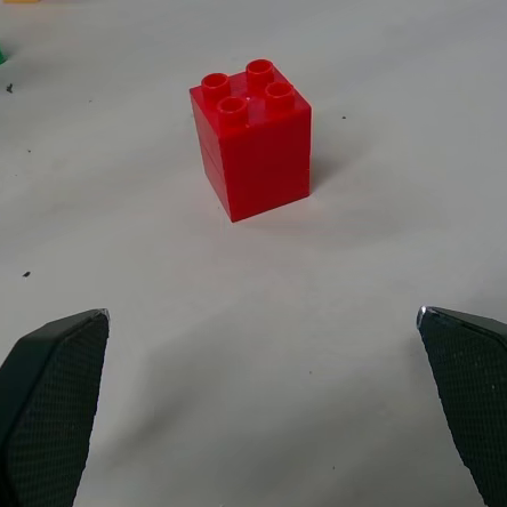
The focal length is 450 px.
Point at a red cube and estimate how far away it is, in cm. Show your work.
Location: (251, 117)
Edges: (237, 74), (278, 206)
Apparent size = √((278 - 237)² + (206 - 74)²) = 138 px
True size ≈ 4.6 cm
Distance from the camera = focal length × true size / apparent size = 450 × 4.6 / 138 = 15.0 cm
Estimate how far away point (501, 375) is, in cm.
7.2
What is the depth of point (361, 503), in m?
0.09
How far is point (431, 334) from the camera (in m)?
0.10
